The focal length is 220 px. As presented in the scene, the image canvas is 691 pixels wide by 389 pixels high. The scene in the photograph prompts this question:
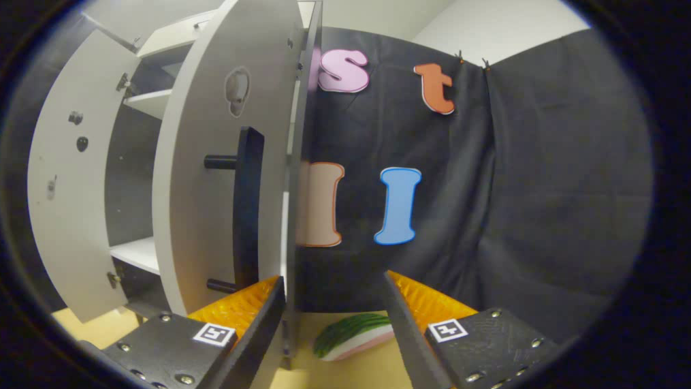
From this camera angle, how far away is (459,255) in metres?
0.821

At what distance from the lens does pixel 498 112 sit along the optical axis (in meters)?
0.760

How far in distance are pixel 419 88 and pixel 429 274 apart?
850 mm

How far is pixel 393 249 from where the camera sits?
77.2cm

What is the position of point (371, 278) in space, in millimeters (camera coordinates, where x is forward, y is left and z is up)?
(769, -102, -363)

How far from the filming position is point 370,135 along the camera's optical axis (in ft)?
2.332

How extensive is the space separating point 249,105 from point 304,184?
0.246 meters

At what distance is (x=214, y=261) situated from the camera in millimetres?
130

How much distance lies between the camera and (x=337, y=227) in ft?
2.376

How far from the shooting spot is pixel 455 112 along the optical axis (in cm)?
77.5

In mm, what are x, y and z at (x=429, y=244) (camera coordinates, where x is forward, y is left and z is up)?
(793, -333, -222)

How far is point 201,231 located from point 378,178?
25.81 inches

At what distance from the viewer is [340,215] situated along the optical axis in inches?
28.38

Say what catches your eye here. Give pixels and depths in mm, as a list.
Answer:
- watermelon-slice toy (352,336): 484 mm

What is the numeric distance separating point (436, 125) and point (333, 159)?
17.07 inches

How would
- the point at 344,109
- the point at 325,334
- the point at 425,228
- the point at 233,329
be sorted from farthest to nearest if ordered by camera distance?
the point at 425,228
the point at 344,109
the point at 325,334
the point at 233,329

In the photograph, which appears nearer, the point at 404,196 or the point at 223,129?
the point at 223,129
